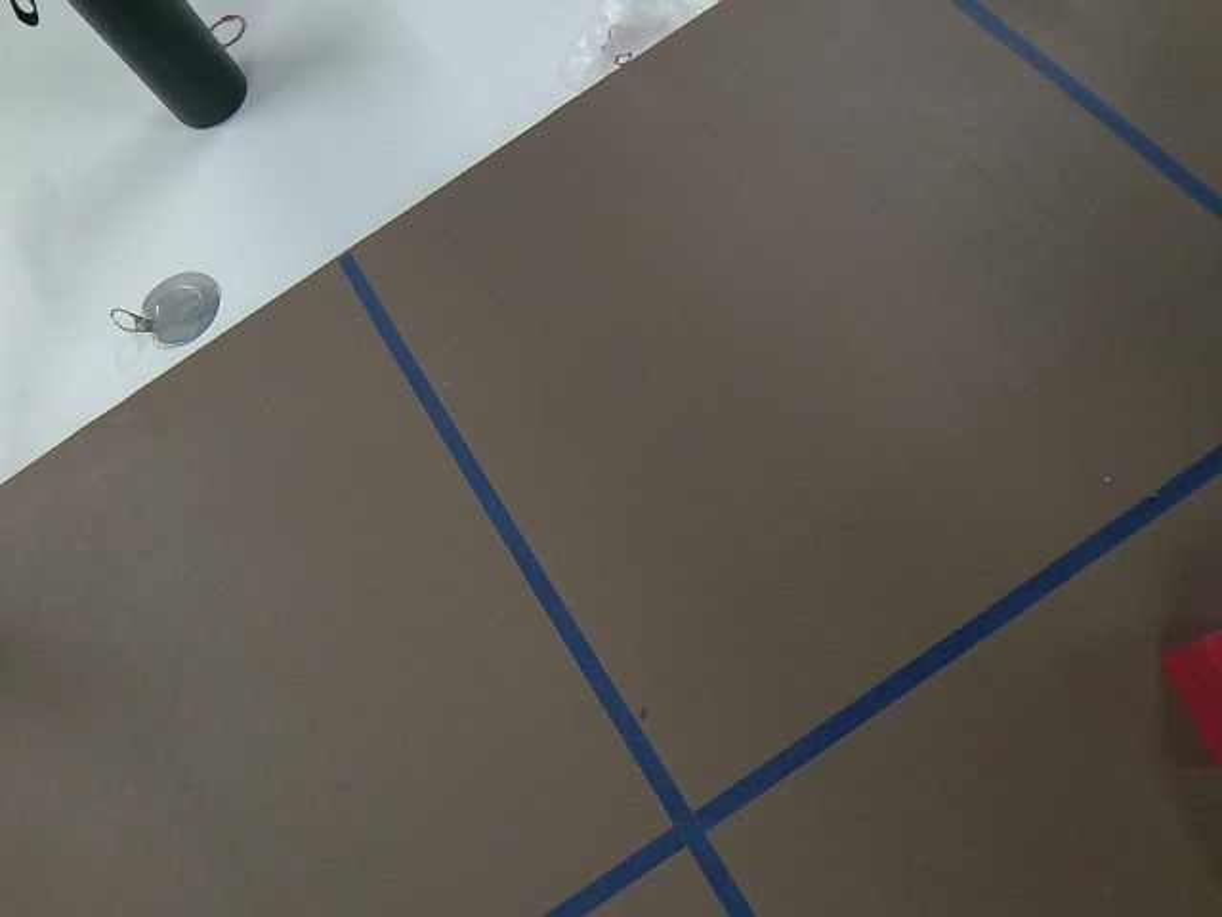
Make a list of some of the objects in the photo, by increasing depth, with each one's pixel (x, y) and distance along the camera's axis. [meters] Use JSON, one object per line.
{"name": "red box", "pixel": [1196, 669], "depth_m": 0.363}
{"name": "black cylinder", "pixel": [165, 42], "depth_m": 0.711}

